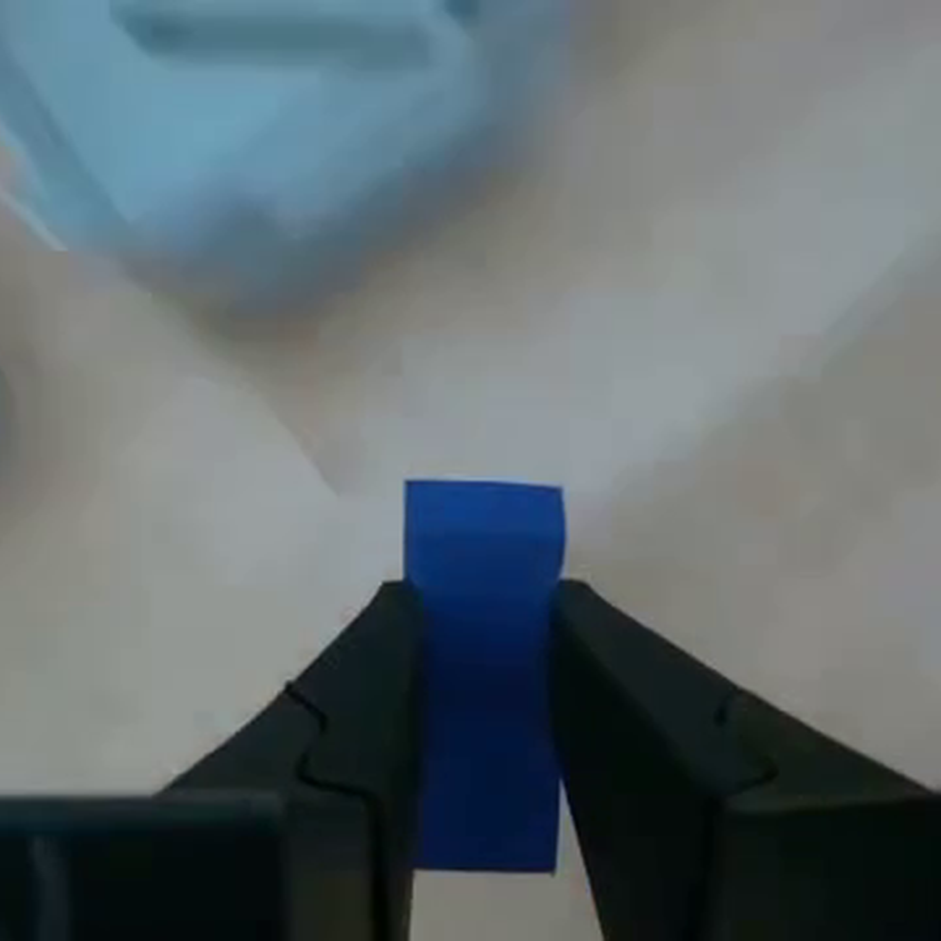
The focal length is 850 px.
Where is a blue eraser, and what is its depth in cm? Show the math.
Pixel: (484, 628)
Opposite edges: (486, 482), (486, 869)
Size in the image = 869 − 482 = 387 px
Real size ≈ 4.6 cm
Depth = focal length × real size / size in the image = 850 × 4.6 / 387 = 10.1 cm
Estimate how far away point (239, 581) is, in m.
0.23
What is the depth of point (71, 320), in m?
0.24
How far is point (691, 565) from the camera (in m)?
0.22
